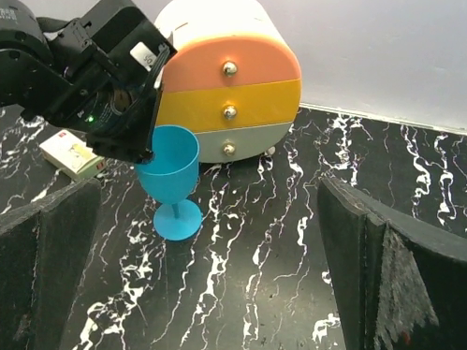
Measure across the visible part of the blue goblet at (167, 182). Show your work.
Real size: about 7.0 cm
Edge pixels: (140, 184), (195, 182)
Apparent size = sqrt((195 - 140)^2 + (184 - 182)^2) = 55 px
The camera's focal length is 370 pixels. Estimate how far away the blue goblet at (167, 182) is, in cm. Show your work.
Depth = focal length * real size / apparent size = 370 * 7.0 / 55 = 47.1 cm
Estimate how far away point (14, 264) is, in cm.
8.4
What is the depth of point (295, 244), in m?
0.542
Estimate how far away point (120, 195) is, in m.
0.609
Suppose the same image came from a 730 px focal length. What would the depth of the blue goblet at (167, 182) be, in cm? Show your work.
Depth = focal length * real size / apparent size = 730 * 7.0 / 55 = 92.9 cm
